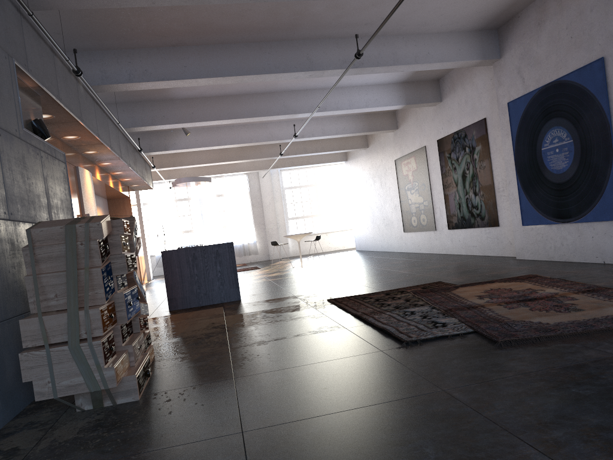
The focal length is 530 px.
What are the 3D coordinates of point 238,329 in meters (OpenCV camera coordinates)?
(-0.99, 0.96, 5.79)

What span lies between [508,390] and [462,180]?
30.0 ft

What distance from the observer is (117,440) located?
110 inches

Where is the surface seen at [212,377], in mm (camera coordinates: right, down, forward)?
(-853, 990, 3876)

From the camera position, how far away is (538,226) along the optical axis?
866 cm

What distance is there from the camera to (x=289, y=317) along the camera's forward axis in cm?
616

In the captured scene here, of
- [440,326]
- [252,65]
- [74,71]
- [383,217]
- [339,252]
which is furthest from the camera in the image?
[339,252]

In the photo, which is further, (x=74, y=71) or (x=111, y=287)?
(x=74, y=71)

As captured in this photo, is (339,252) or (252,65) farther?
(339,252)

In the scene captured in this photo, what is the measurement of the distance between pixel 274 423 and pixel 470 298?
3419 mm

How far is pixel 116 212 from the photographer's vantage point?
13.5 meters

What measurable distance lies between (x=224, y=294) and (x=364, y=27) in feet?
15.6

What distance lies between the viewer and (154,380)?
3.99 m

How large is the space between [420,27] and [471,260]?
14.3ft

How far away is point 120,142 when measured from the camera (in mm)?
9828

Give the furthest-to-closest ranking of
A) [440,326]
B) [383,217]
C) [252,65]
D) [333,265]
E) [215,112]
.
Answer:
[383,217]
[333,265]
[215,112]
[252,65]
[440,326]

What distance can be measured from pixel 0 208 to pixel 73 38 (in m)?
4.39

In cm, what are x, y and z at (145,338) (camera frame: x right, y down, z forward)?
(-158, 83, 455)

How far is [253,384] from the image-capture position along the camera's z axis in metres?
3.54

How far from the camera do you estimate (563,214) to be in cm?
799

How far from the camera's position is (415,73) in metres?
11.1

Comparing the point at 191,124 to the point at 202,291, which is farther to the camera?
the point at 191,124

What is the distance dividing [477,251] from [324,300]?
5137 mm
